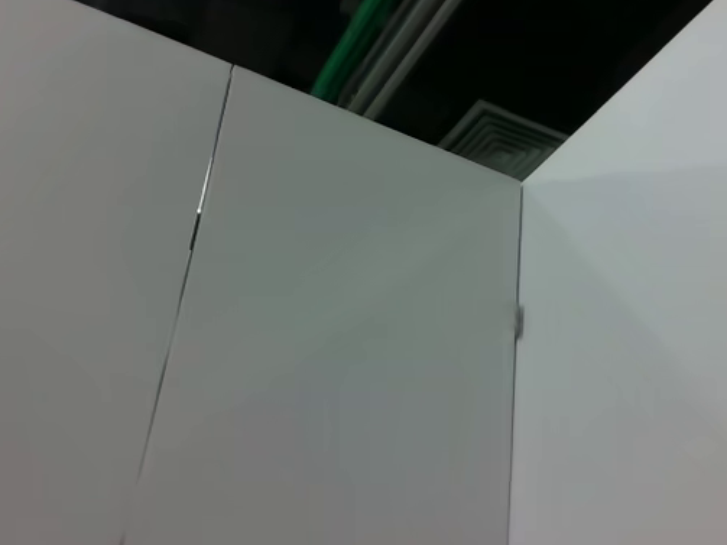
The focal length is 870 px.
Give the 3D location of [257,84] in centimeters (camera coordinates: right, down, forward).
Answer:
(-11.6, -20.8, 97.4)

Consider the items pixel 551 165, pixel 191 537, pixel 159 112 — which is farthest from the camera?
pixel 551 165

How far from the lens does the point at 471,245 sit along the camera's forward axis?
103.8cm

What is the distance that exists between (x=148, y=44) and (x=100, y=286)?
0.271m

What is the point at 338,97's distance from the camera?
8.870 feet

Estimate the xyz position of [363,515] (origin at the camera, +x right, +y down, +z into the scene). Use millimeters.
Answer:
(0, 239, 863)

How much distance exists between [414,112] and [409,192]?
1937 mm

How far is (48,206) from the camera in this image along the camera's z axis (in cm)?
83.3

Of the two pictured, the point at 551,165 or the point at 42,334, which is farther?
the point at 551,165

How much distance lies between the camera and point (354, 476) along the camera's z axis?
34.42 inches

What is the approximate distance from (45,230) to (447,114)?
87.91 inches

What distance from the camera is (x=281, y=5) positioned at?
8.516 ft

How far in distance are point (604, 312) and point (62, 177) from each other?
0.547 m

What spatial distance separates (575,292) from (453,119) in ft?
6.824

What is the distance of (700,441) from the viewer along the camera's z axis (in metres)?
0.699

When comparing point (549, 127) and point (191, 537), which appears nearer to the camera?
point (191, 537)

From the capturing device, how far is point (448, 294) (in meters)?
1.000

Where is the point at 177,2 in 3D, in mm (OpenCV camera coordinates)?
(-542, -788, 2592)

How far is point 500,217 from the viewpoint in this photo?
107.0 centimetres

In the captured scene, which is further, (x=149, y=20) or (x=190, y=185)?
(x=149, y=20)

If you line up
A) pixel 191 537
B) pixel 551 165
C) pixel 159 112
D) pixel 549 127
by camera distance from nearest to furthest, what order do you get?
pixel 191 537, pixel 159 112, pixel 551 165, pixel 549 127

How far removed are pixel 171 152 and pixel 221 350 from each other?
8.32 inches

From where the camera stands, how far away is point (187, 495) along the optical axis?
798mm
